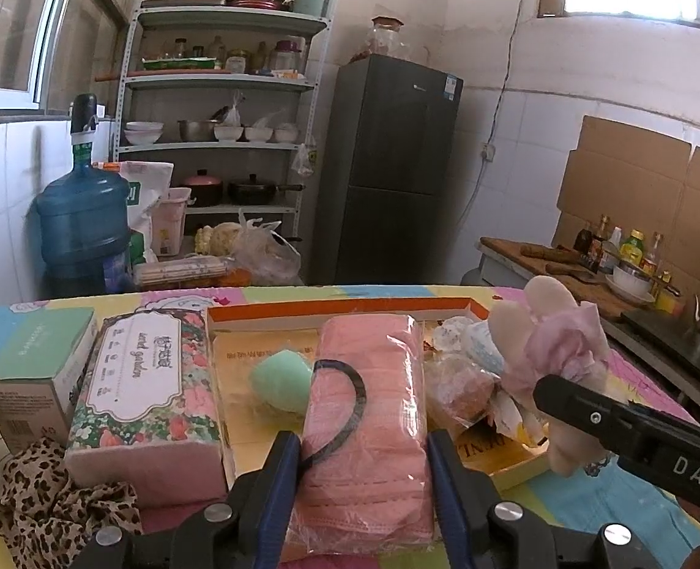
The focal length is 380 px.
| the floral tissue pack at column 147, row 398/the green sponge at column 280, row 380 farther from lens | green sponge |
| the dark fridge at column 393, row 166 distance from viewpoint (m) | 1.9 |
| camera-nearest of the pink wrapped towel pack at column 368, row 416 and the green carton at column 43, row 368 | pink wrapped towel pack |
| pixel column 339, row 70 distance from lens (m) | 2.0 |
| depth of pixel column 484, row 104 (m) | 1.9 |
